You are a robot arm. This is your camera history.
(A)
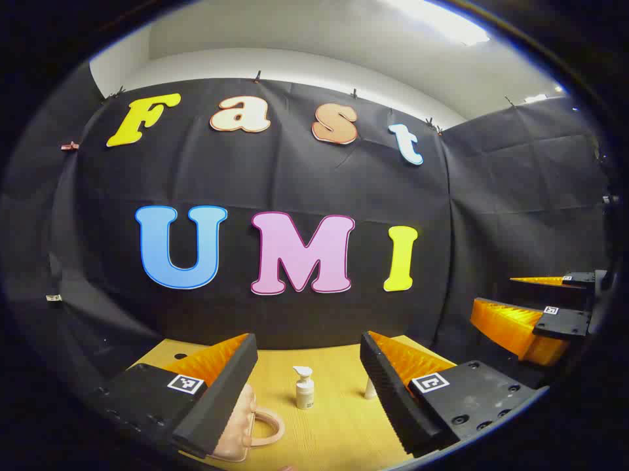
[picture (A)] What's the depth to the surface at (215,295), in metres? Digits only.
0.635
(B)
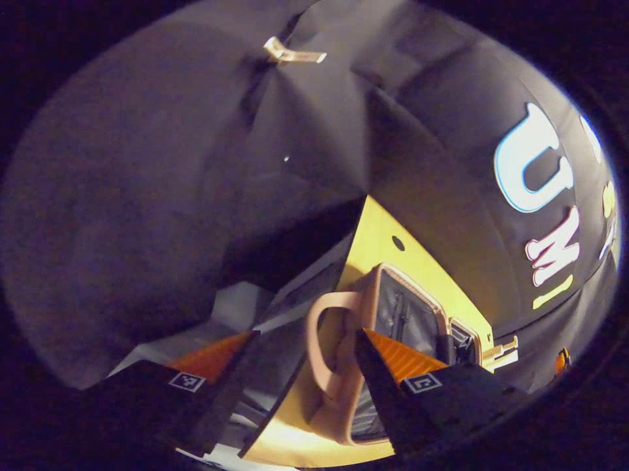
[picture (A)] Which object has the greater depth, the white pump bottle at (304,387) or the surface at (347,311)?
surface at (347,311)
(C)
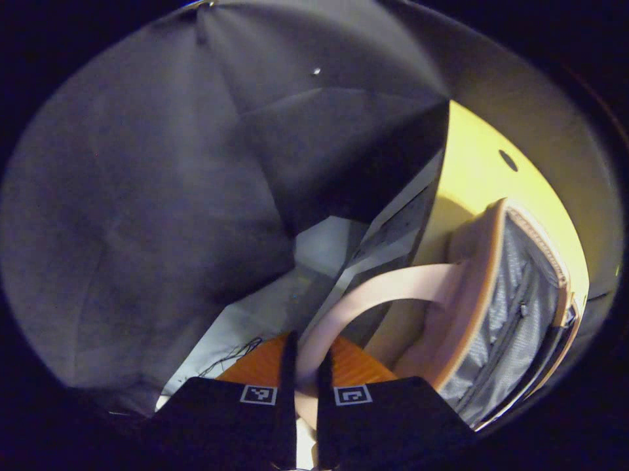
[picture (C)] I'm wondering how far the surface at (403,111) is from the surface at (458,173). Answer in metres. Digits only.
0.279
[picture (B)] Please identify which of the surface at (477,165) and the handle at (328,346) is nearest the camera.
handle at (328,346)
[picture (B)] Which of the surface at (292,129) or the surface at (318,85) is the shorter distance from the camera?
surface at (318,85)
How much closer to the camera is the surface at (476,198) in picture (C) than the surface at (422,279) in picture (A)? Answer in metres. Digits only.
0.636
